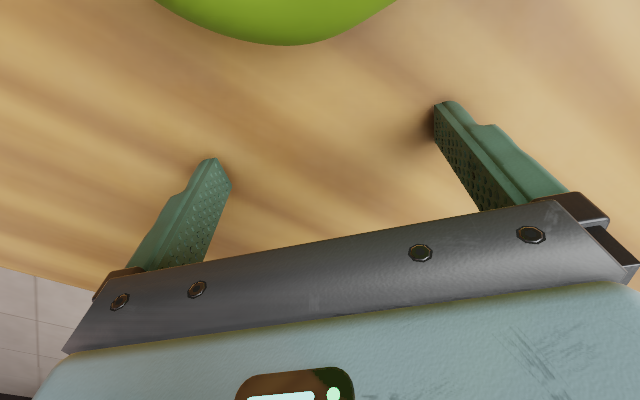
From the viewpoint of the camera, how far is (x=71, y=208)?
177 millimetres

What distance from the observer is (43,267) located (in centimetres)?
21.3

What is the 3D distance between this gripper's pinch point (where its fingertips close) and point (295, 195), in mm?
35

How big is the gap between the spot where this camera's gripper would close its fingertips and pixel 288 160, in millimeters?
20

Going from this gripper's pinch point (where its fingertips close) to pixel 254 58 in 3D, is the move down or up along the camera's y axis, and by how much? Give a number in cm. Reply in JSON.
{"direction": "up", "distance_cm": 3.4}

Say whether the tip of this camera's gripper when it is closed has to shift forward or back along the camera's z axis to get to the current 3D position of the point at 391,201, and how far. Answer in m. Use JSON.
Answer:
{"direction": "forward", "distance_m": 0.023}

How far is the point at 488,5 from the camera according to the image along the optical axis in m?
0.11

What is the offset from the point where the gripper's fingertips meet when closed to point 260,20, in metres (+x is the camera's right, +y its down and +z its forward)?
(-0.016, -0.016, -0.082)

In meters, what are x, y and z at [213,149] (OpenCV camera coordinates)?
(-0.055, -0.026, 0.151)

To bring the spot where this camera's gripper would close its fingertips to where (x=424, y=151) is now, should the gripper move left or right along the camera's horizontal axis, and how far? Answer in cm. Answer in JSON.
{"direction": "right", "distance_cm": 5.3}

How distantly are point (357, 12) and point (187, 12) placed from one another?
0.04m

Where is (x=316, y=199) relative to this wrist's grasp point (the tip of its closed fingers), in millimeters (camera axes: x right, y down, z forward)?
(-4, 26, 22)

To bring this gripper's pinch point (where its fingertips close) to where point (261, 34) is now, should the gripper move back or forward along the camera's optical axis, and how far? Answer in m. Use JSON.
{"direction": "back", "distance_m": 0.077}

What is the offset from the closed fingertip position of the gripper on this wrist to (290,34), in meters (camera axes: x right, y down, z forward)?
(-0.009, -0.014, -0.079)

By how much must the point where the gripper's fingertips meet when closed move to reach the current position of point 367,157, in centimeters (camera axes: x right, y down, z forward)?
(2.4, 0.4, 0.4)

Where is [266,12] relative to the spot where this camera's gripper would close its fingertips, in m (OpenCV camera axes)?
(-0.014, -0.016, -0.085)

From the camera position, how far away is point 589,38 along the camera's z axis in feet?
0.39

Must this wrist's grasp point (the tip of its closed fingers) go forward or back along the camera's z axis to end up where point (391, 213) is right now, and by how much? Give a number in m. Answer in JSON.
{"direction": "forward", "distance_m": 0.029}
